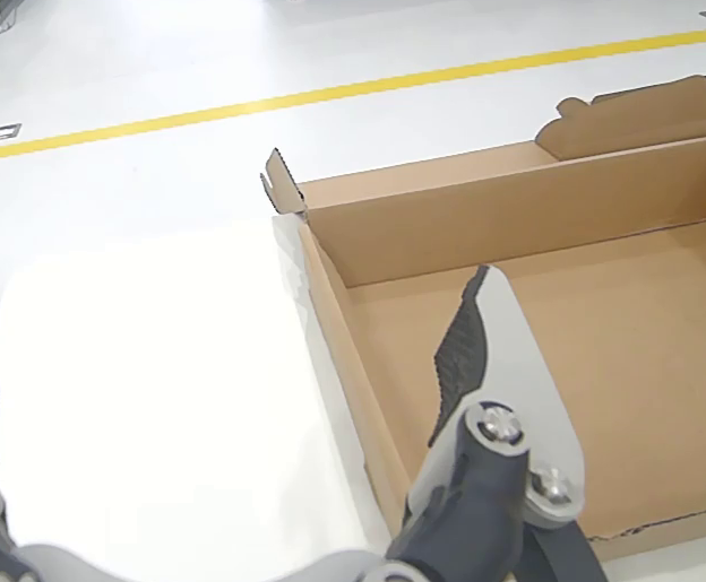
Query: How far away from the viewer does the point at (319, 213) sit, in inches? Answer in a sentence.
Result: Measured from the camera, the point at (319, 213) is 15 in away.
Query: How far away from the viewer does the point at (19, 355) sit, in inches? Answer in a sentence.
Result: Measured from the camera, the point at (19, 355) is 14 in away.
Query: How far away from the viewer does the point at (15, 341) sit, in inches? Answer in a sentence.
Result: Measured from the camera, the point at (15, 341) is 15 in away.
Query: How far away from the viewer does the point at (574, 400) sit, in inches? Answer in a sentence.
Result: Measured from the camera, the point at (574, 400) is 14 in away.
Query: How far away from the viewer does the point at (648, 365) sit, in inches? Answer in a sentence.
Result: Measured from the camera, the point at (648, 365) is 15 in away.
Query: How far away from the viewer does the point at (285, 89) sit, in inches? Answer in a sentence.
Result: Measured from the camera, the point at (285, 89) is 83 in away.
